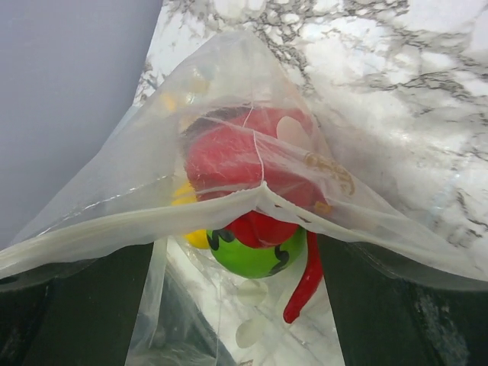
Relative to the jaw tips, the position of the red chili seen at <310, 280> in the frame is lower.
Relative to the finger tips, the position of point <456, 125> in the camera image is higher.
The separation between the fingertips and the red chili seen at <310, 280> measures 8.0 cm.
